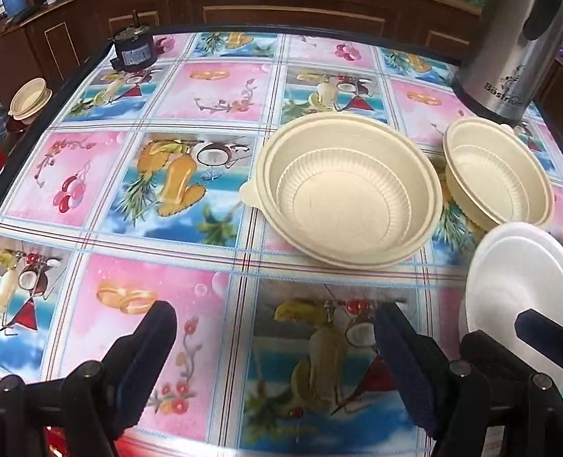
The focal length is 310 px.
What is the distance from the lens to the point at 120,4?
0.871 metres

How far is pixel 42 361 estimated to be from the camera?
0.596 ft

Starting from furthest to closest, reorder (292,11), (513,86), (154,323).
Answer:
1. (292,11)
2. (513,86)
3. (154,323)

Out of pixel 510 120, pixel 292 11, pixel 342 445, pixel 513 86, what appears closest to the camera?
pixel 342 445

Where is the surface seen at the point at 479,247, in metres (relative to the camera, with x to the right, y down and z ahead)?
(0.140, 0.014, 0.189)

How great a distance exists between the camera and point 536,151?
13.57 inches

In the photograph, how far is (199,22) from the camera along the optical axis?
981 mm

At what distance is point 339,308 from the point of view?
0.731 feet

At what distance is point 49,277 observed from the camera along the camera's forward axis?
0.718ft

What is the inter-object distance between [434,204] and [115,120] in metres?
0.350

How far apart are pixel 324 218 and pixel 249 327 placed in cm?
11.0

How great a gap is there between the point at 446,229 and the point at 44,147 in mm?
463

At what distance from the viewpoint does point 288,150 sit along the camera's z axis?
258 millimetres

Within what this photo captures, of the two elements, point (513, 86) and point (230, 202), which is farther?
point (513, 86)

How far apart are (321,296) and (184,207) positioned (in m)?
0.138

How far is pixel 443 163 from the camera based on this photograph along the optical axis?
309mm

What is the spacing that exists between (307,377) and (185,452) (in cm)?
10.1

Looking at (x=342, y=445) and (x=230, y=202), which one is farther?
(x=230, y=202)

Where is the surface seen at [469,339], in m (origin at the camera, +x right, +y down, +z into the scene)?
(0.088, 0.052, 0.120)

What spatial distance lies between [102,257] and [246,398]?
16.2cm

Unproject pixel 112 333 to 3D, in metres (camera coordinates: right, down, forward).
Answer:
(-0.127, 0.081, 0.202)

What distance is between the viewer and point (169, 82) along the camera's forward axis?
36.2 centimetres

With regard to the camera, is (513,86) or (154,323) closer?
(154,323)
